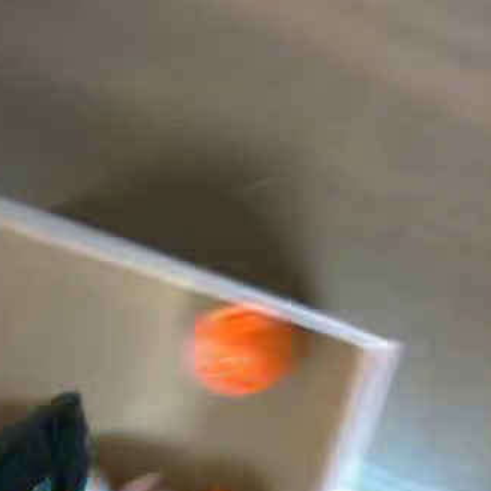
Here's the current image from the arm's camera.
> To grasp the orange toy near [247, 341], what opening width is needed?
59 millimeters or so.
> How much is the distance from the orange toy near [247, 341] to the container near [32, 310]?
About 125 millimeters, straight-line.
> I'd like the distance from the camera to the container.
Maybe 277 millimeters.
> Along the viewing direction, how far away is the orange toy near [247, 341]?
Roughly 269 millimeters from the viewpoint.
